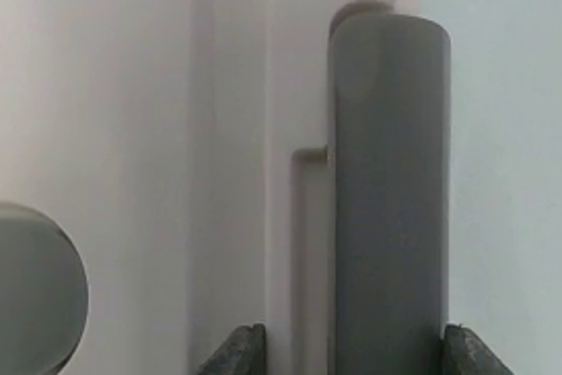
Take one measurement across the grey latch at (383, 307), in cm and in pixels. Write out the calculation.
Physical size ~ 2.1 cm
Edges: (334, 307), (445, 307)
Size in pixels = 445 - 334 = 111 px
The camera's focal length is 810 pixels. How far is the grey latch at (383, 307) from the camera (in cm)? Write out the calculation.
Depth = focal length * physical size / size in pixels = 810 * 2.1 / 111 = 15.3 cm
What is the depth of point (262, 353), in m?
0.135
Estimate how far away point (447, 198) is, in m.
0.157
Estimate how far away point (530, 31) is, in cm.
30.2
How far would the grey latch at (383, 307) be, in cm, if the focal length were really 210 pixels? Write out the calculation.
Depth = focal length * physical size / size in pixels = 210 * 2.1 / 111 = 4.0 cm
